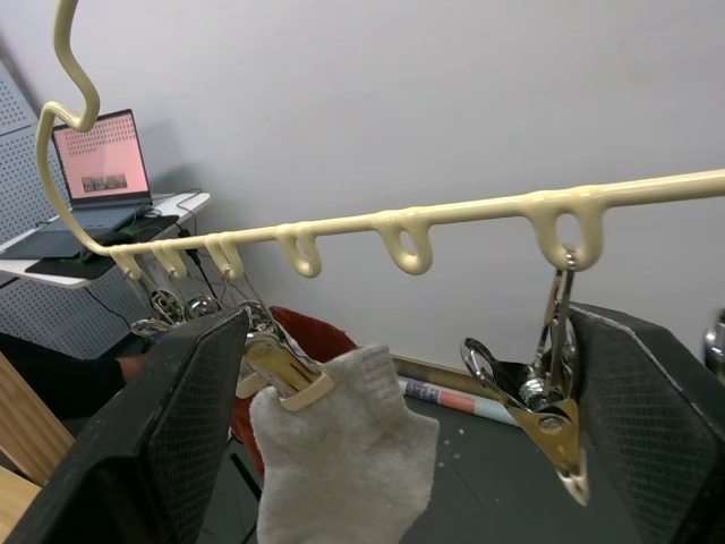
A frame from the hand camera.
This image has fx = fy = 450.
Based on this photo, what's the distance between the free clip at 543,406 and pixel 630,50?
around 73.4 cm
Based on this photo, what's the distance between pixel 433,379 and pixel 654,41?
around 87.5 cm
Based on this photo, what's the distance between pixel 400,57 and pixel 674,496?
around 83.5 cm
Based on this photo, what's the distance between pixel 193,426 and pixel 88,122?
around 10.7 cm
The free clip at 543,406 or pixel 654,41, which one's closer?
the free clip at 543,406
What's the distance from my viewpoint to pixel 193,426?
around 7.2 cm
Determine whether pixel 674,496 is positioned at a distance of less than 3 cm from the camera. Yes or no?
no
